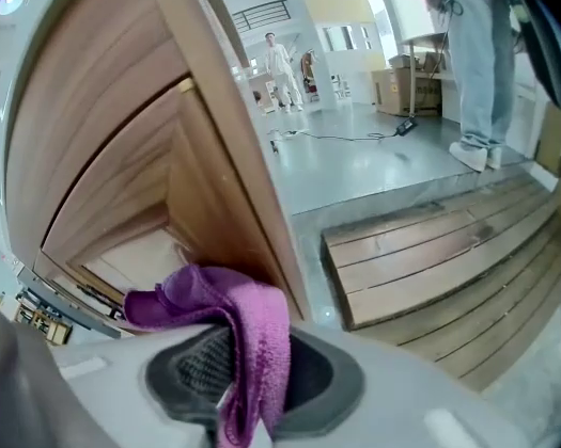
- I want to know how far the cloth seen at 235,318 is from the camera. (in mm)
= 79
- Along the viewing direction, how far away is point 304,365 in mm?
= 70
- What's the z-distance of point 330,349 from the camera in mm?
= 64
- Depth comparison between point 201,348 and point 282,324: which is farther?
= point 282,324
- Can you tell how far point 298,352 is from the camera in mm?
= 75
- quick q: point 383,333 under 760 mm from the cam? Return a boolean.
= True
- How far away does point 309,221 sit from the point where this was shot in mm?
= 590
